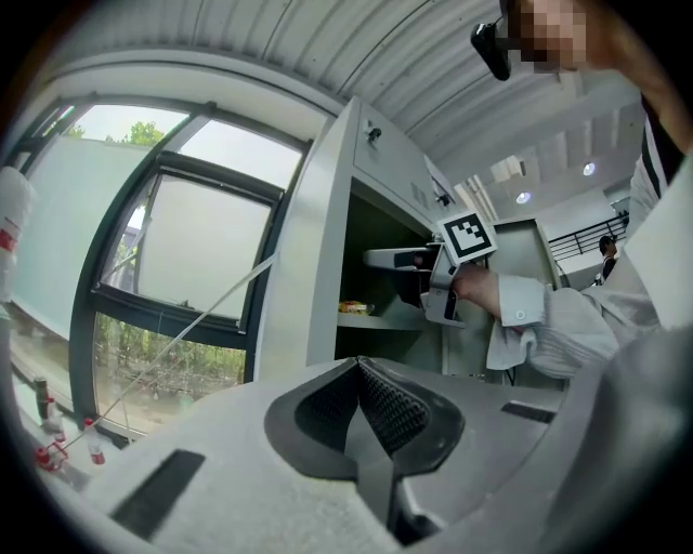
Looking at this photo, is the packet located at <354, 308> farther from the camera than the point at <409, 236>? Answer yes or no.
no
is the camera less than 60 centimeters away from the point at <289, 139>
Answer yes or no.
no
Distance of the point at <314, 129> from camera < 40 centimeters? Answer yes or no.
no
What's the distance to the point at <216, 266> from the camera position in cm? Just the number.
69.7
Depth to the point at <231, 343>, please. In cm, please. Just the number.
60.6
